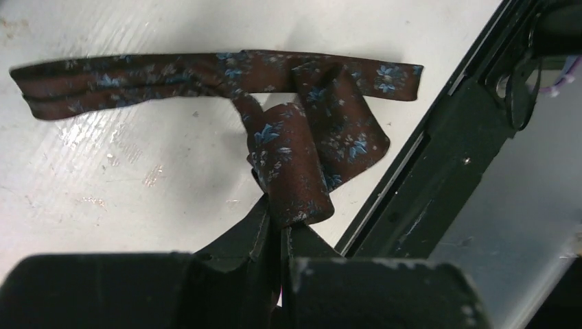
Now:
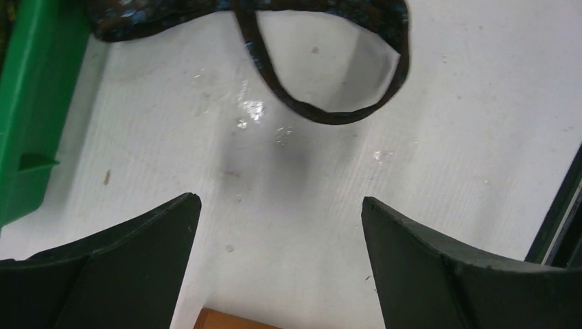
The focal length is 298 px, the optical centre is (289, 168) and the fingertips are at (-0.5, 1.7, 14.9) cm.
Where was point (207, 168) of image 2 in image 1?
[70, 192]
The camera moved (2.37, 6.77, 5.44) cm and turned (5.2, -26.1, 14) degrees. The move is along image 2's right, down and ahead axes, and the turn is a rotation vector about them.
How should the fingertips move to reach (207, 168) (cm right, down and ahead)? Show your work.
In image 1: (70, 192)
Lens distortion: small
Without the rotation = (70, 192) rotated by (-5.2, 26.1, -14) degrees = (245, 242)
Disparity in y = 242 − 168 = 74 px
Pixels from centre = 242 − 168 = 74 px
Depth = (focal length × move down − pixels from centre × move ahead) ÷ disparity = (298 × 6.77 − 74 × 5.44) ÷ 74 = (2017.46 − 402.56) ÷ 74 = 1614.9 ÷ 74 = 21.8 cm
Right of the camera = (x − centre x) × depth ÷ focal length = (207 − 289) × 21.8 ÷ 298 = -6.0 cm
Down from the camera = (y − centre y) × depth ÷ focal length = (168 − 168) × 21.8 ÷ 298 = 0.0 cm
From the fingertips = (right, down, depth) − fingertips = (-6.0, 0.0, 21.8) − (-0.5, 1.7, 14.9) = (-5.5, -1.7, 6.9) cm
Would the fingertips close on that exact spot? no
